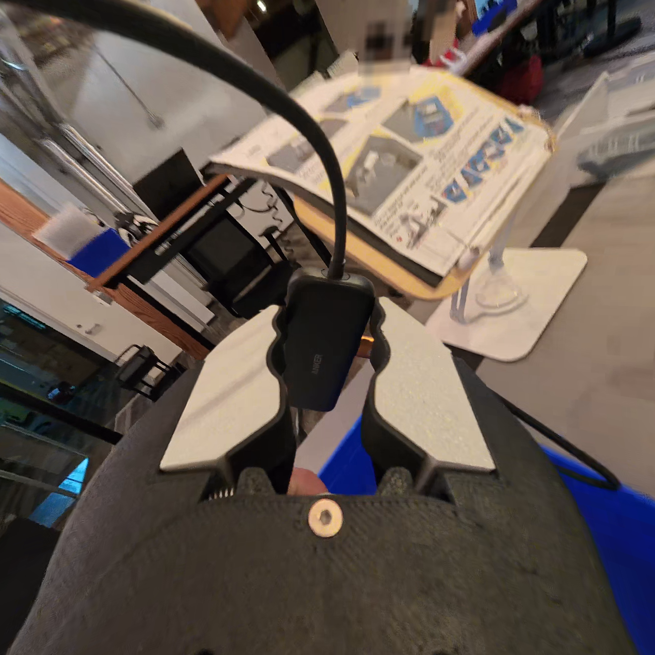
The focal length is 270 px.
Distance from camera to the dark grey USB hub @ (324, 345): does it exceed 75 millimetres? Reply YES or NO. YES.
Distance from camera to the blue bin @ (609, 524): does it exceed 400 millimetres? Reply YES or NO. NO.
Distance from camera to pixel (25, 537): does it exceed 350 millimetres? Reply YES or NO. YES.
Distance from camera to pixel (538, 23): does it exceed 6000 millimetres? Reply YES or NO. NO.
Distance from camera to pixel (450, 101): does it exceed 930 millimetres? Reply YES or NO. NO.
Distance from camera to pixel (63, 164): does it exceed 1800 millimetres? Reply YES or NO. YES.
